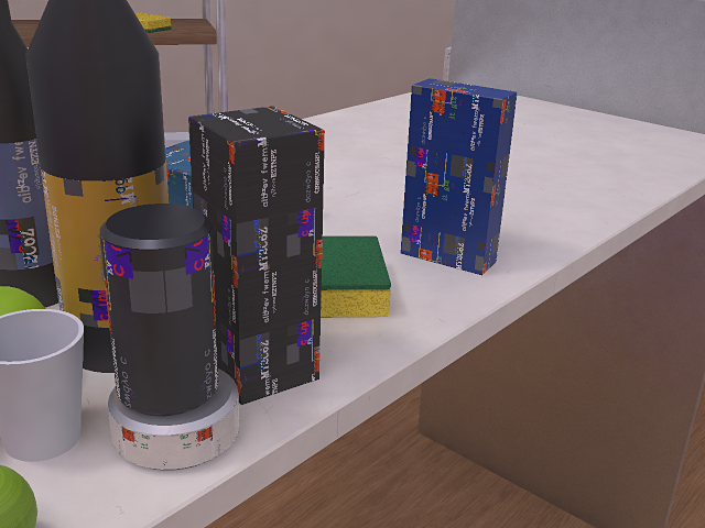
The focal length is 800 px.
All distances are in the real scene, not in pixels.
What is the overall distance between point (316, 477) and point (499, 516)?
1.341 feet

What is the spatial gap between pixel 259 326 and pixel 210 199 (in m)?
0.09

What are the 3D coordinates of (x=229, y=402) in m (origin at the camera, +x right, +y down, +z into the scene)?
(-0.081, 0.091, 0.527)

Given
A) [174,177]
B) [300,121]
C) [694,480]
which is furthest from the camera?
[694,480]

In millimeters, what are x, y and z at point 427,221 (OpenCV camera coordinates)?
(75, -42, 803)

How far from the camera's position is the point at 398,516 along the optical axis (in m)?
1.70

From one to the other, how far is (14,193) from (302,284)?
0.860 feet

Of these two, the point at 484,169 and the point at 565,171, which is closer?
the point at 484,169

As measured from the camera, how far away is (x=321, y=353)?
0.65 m

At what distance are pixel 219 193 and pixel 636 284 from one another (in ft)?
3.66

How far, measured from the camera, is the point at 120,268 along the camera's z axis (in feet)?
1.52

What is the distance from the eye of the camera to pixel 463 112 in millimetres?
742

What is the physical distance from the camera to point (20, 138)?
2.091 ft

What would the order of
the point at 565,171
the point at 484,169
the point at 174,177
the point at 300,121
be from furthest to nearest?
1. the point at 565,171
2. the point at 174,177
3. the point at 484,169
4. the point at 300,121

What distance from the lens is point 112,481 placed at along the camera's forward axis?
19.83 inches

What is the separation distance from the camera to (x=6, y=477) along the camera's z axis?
0.43m

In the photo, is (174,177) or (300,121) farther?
(174,177)

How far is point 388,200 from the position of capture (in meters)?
0.97

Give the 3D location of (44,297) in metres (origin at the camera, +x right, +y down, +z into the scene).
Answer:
(-0.268, 0.029, 0.699)

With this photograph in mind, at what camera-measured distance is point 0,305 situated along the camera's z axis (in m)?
0.56

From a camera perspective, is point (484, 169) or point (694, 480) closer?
point (484, 169)

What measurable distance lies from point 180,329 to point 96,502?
117 mm

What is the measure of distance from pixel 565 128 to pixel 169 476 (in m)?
0.99
